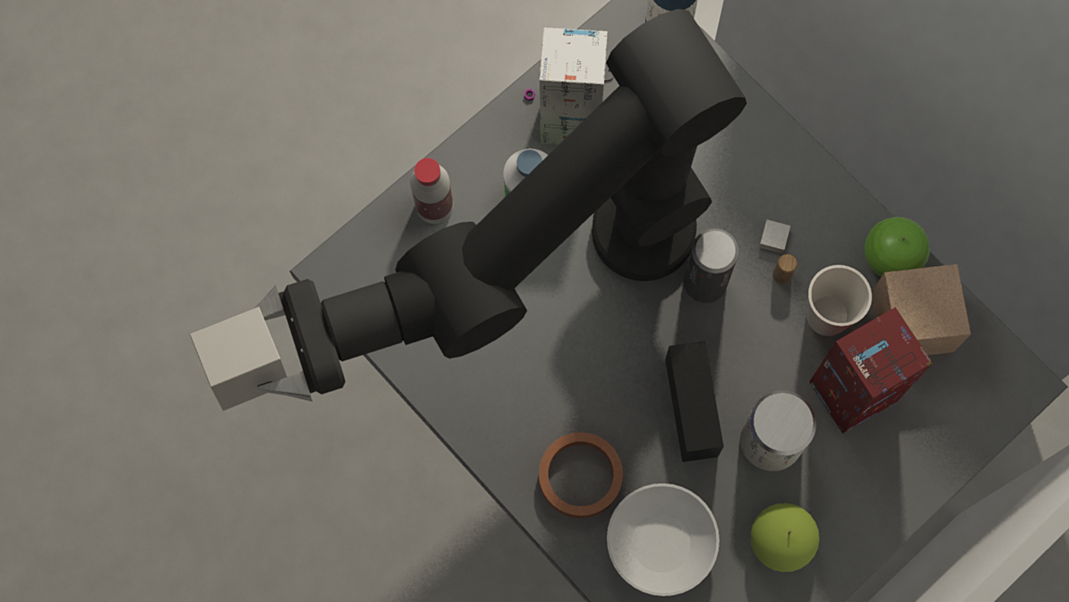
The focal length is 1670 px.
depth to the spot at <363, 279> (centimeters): 202
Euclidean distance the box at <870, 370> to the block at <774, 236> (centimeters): 28
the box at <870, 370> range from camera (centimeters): 179
